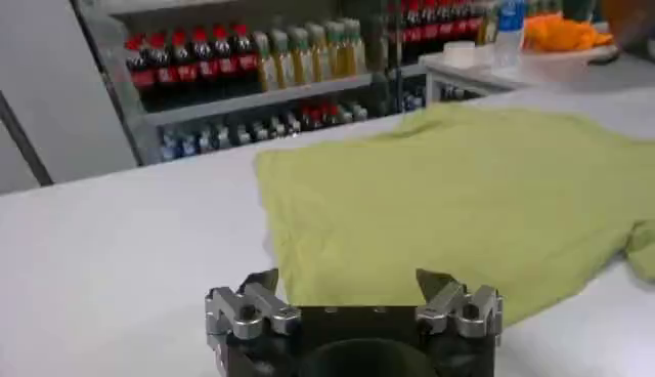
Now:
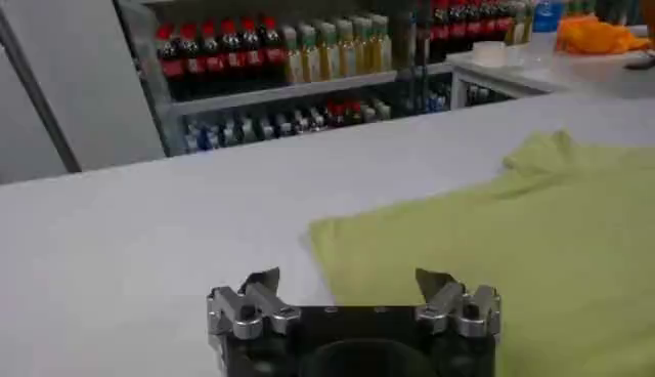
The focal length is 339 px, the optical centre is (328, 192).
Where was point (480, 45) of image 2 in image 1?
[451, 46]
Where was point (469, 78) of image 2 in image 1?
[442, 78]
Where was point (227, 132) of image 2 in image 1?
[203, 142]
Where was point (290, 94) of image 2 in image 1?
[265, 101]
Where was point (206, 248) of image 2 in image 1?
[157, 263]
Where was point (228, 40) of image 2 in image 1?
[199, 49]
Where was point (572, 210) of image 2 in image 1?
[530, 206]
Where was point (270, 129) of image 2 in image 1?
[246, 137]
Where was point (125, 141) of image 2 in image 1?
[101, 155]
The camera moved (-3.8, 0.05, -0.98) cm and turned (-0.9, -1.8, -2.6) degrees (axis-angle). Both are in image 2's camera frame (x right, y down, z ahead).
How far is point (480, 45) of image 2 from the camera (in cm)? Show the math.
In image 1: (451, 46)
Lens distortion: small
With the camera's turn undone = (451, 46) rotated by (0.9, 1.8, 2.6) degrees = (471, 44)
Parallax in x = 471 - 480 = -9 px, too small to triangulate
Estimated depth ~ 114.8 cm
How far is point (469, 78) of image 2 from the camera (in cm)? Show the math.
In image 1: (442, 78)
Lens distortion: small
With the camera's turn undone = (442, 78) rotated by (0.9, 1.8, 2.6) degrees = (460, 76)
Parallax in x = 460 - 469 = -9 px, too small to triangulate
Estimated depth ~ 117.7 cm
